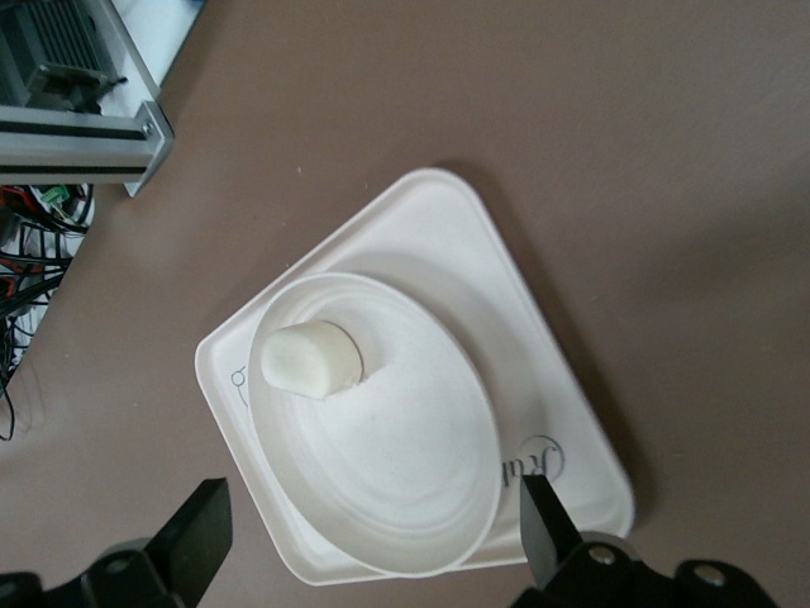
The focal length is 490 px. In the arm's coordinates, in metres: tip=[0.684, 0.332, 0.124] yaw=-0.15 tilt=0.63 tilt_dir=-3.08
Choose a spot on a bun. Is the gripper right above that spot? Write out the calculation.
Bun: pixel (310, 360)
Going straight down, the gripper lands at: (519, 371)
Offset right in the image ≈ -0.115 m
Offset up in the image ≈ -0.004 m
Image right, in the arm's axes = (cos(yaw), sin(yaw)) = (cos(-0.15), sin(-0.15)) = (0.989, -0.149)
Image up, in the arm's axes = (-sin(yaw), cos(yaw)) = (0.149, 0.989)
Move = offset right · image right + offset up · image up = -0.115 · (0.989, -0.149) + (-0.004) · (0.149, 0.989) = (-0.114, 0.013) m
New position = tip + move = (0.684, 0.332) + (-0.114, 0.013) = (0.570, 0.345) m
Distance to move = √((-0.114)² + 0.013²) = 0.115 m
Lined up (within 0.02 m)? 0.115 ≥ 0.02, so no
